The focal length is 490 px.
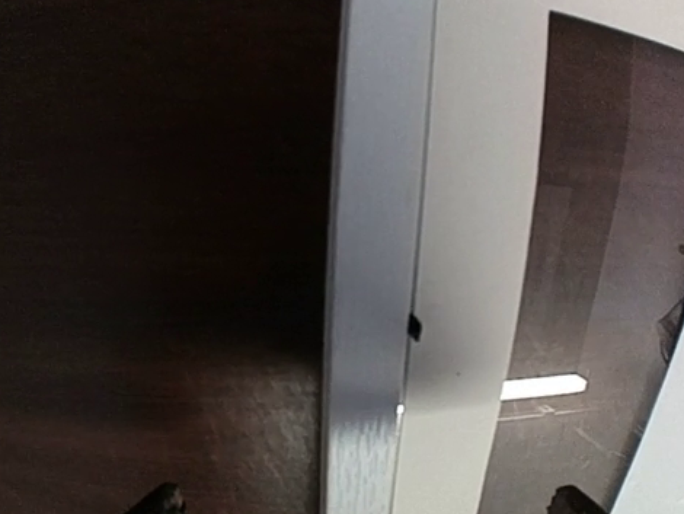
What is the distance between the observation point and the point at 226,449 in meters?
0.12

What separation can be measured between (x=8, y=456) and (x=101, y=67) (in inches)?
4.24

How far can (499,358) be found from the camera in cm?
11.5

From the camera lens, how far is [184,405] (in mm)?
112

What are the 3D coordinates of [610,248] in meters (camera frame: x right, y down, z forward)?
(0.069, -0.002, 0.113)

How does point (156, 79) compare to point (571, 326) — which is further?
point (571, 326)

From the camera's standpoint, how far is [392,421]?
0.11 meters

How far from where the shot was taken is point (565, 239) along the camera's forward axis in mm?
110

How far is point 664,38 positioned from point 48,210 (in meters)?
0.15

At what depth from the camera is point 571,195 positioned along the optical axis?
10.8cm

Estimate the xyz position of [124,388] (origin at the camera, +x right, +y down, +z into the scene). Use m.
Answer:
(-0.053, 0.032, 0.109)

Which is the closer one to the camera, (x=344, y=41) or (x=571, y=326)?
(x=344, y=41)

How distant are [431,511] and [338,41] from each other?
123 millimetres

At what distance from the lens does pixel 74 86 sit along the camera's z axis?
0.295ft

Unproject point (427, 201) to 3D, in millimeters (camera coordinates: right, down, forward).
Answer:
(17, -11, 95)

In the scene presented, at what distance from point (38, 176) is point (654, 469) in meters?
0.20

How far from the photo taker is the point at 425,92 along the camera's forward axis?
8.9 centimetres

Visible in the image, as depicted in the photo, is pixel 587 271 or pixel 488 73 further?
pixel 587 271

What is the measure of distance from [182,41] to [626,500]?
7.38 inches

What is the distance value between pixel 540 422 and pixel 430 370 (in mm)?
42

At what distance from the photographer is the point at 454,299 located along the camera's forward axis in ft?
0.35
